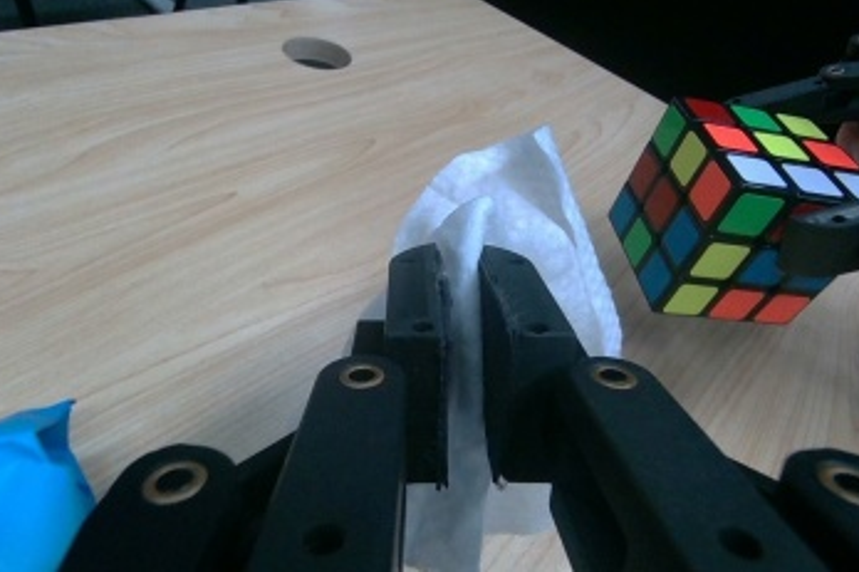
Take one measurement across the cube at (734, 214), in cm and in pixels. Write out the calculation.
True size ~ 8.4 cm
Edges: (673, 313), (797, 116)
Size in pixels = sqrt((797 - 673)**2 + (313 - 116)**2) = 233 px
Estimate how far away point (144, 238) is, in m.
0.232
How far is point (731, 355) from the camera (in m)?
0.265
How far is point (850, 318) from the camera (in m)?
0.311
